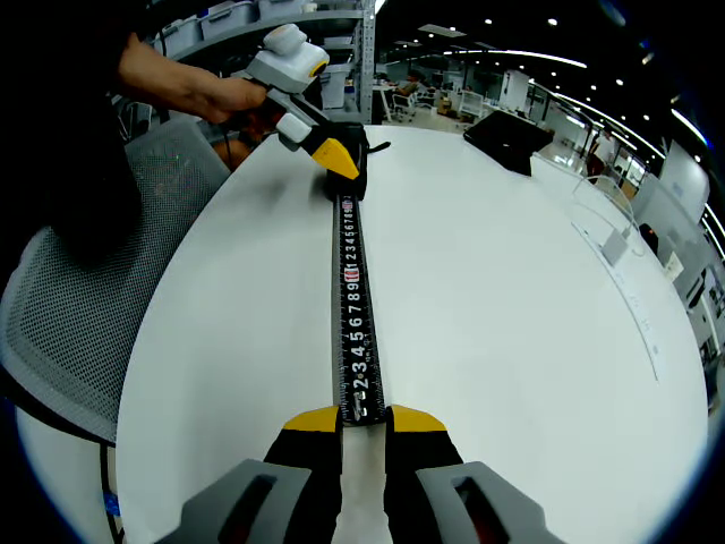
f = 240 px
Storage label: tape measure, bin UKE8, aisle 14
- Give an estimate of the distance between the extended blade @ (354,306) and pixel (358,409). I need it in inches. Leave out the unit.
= 2.7
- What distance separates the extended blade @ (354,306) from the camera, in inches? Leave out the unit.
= 6.2
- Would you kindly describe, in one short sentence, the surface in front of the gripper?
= It is a smooth white tabletop with rounded edges.
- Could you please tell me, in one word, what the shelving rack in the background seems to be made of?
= Metal
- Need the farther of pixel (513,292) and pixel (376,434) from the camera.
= pixel (513,292)
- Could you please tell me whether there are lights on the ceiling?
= Yes, there are.
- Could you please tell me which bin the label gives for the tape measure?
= Bin UKE8
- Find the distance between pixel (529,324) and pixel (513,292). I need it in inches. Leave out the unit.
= 1.4
